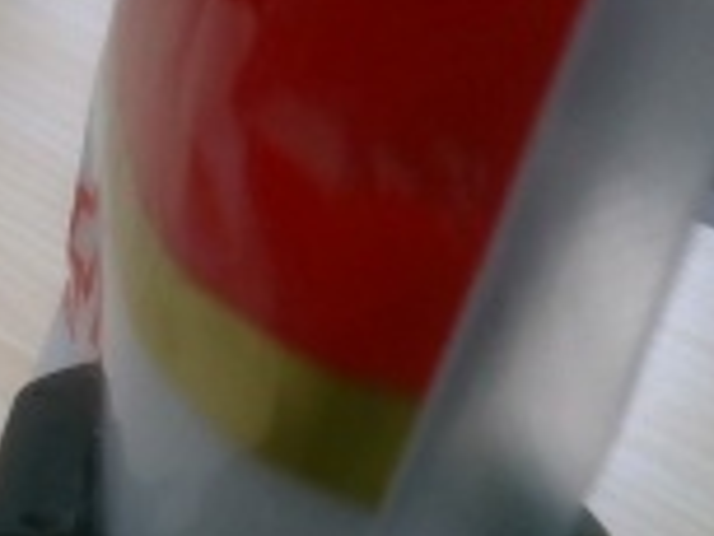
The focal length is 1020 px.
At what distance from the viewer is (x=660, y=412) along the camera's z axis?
1.158ft

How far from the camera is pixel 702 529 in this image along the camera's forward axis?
30.4 cm

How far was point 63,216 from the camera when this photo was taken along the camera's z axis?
34.0 centimetres

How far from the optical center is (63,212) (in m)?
0.34
